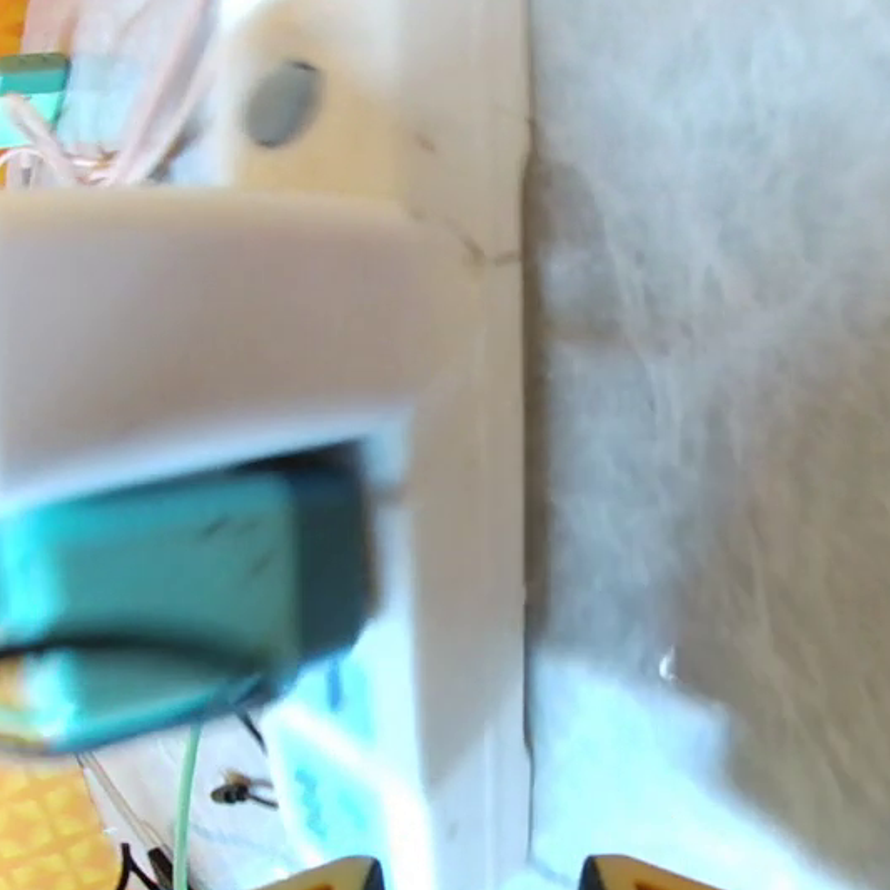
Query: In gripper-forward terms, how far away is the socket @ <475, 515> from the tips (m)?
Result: Approximately 0.027 m
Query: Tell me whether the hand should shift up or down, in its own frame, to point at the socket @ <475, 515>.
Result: Up
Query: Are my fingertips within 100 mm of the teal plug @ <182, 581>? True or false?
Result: True
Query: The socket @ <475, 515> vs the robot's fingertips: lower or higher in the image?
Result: Higher
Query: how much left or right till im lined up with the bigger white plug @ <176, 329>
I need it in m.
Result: Left: 0.030 m
